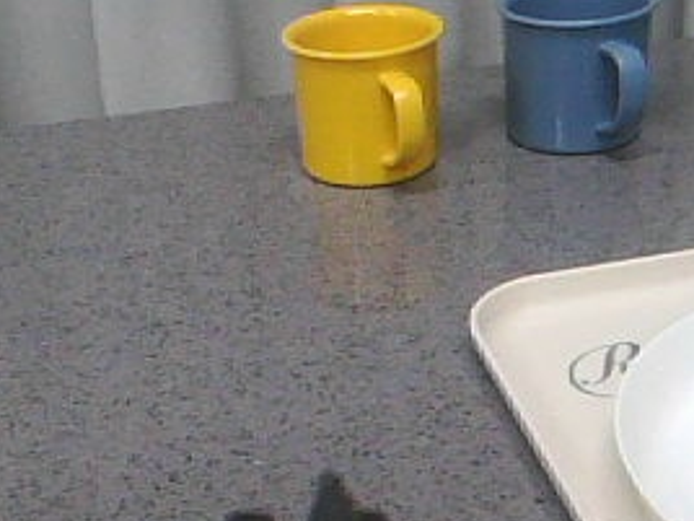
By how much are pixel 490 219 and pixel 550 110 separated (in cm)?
8.2

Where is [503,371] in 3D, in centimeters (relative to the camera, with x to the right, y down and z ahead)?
(5.3, 3.8, 43.1)

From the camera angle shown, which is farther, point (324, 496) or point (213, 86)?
point (213, 86)

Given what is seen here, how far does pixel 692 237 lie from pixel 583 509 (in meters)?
0.204

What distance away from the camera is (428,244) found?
549 millimetres

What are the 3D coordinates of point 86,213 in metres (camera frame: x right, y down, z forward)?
(-0.124, -0.022, 0.602)

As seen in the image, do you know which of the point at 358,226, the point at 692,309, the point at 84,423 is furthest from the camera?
the point at 358,226

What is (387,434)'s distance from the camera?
42.1 cm

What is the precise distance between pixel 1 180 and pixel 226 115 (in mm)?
133

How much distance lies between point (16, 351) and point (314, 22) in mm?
233

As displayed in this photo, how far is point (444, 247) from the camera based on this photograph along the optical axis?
0.545 meters

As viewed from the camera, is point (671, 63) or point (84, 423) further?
point (671, 63)

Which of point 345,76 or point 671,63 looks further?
point 671,63

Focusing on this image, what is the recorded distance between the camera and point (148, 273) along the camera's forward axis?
0.541 metres

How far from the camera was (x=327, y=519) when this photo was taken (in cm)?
12.8

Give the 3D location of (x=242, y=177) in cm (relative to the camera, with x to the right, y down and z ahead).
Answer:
(-5.2, -4.1, 63.1)

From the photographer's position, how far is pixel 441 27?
0.601 meters

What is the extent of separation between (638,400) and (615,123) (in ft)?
0.766

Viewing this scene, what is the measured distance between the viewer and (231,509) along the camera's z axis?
0.390 meters

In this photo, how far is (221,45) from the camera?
717 millimetres

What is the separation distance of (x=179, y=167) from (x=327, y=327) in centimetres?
19.2

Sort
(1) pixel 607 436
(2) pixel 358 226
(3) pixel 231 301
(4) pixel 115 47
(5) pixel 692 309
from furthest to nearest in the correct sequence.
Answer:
(4) pixel 115 47 → (2) pixel 358 226 → (3) pixel 231 301 → (5) pixel 692 309 → (1) pixel 607 436

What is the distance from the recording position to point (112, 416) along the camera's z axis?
1.450 ft
